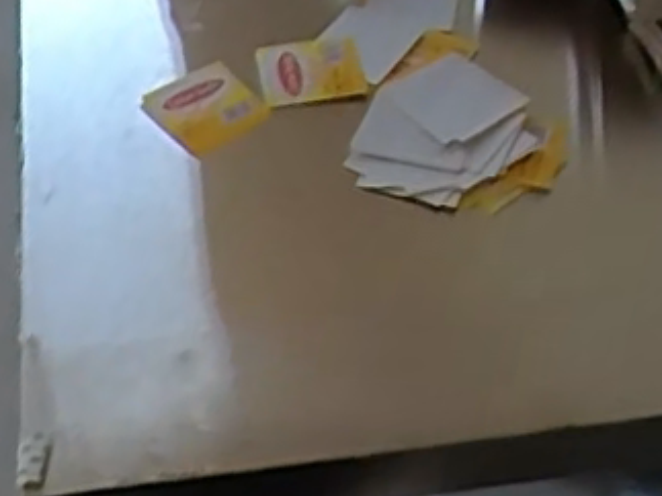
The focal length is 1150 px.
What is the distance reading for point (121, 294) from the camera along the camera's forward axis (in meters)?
0.41

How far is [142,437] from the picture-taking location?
0.37 m

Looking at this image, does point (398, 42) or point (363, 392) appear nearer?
point (363, 392)

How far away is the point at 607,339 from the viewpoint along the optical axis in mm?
404

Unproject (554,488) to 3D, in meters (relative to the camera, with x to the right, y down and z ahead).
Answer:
(0.158, 0.172, 0.846)

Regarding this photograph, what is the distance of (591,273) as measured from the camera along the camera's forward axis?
426 millimetres

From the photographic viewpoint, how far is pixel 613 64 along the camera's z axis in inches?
20.81

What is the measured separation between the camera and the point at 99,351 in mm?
396

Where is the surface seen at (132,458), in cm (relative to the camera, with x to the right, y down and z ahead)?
(-6.4, 6.7, 36.6)

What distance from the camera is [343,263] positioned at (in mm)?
422

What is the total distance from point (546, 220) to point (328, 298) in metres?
0.09

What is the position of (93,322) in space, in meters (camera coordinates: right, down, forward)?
(-0.084, 0.027, 0.404)

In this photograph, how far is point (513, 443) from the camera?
1.241 ft

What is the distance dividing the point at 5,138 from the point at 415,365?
0.77 metres

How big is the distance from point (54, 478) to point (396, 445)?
0.11 metres

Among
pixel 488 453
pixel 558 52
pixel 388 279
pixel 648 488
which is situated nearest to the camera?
pixel 488 453

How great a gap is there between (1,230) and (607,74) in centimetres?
65.4

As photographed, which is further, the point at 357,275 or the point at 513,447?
the point at 357,275

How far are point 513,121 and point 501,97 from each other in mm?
14

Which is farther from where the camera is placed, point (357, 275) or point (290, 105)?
point (290, 105)

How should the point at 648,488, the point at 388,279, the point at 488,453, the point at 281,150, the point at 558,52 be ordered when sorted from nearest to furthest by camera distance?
the point at 488,453, the point at 388,279, the point at 281,150, the point at 558,52, the point at 648,488

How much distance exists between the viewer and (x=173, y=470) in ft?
1.20

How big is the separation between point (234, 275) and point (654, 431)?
15.0 centimetres
